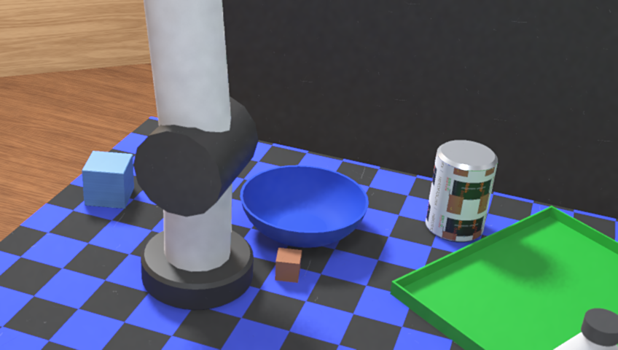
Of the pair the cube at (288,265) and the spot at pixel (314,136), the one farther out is the spot at pixel (314,136).
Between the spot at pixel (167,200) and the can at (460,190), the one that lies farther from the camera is the can at (460,190).
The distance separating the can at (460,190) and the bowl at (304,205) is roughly 0.206 m.
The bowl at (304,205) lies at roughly 1.085 m from the camera.
